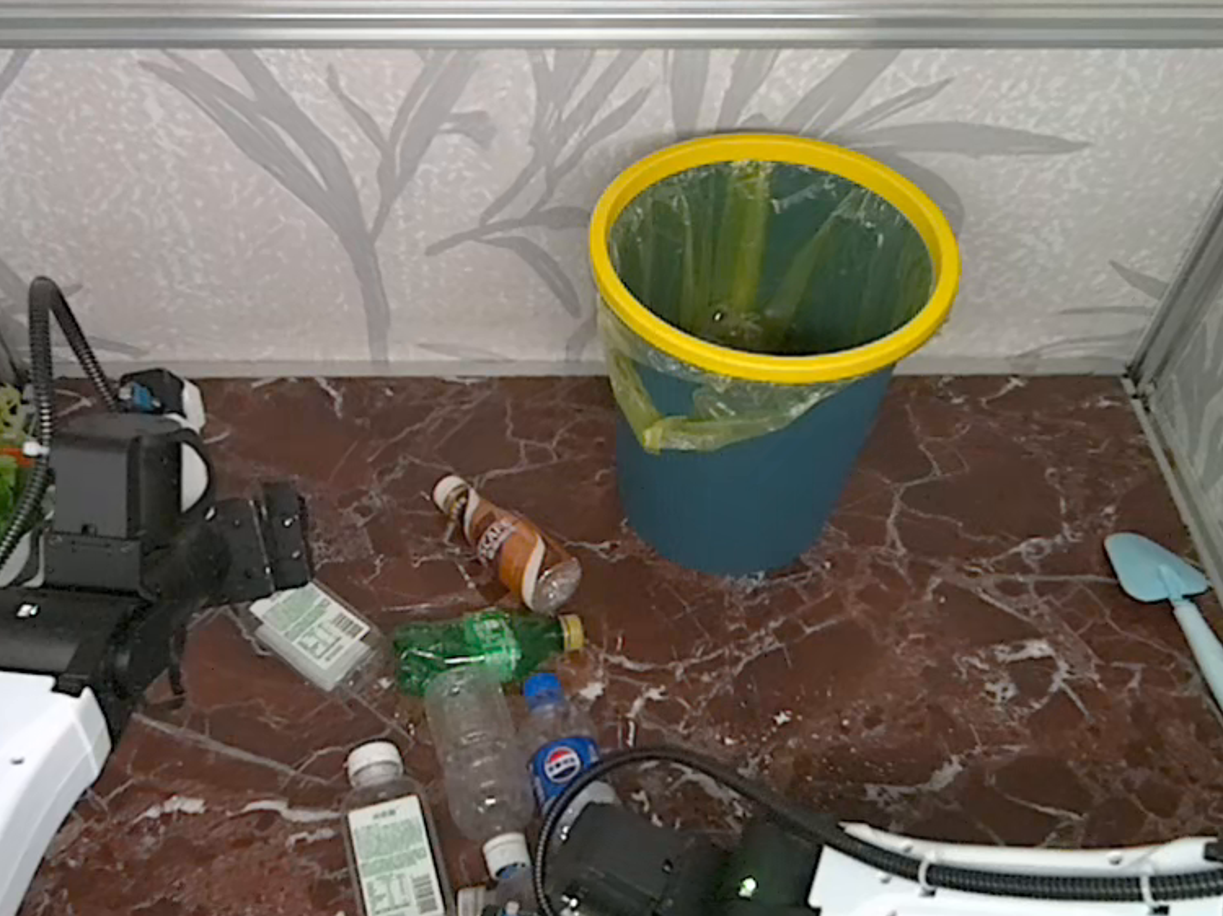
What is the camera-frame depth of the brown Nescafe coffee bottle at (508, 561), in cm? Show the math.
Physical size: about 13.8 cm
Edges: (447, 518), (570, 604)
Apparent size = sqrt((570 - 447)^2 + (604 - 518)^2) = 150 px
Focal length: about 1200 px
Distance = focal length * physical size / apparent size = 1200 * 13.8 / 150 = 110.4 cm
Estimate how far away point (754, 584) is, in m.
1.076
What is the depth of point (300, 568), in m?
0.745
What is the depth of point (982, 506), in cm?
113.7
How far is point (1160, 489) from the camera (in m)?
1.159
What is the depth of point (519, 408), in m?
1.217
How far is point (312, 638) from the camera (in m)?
0.992
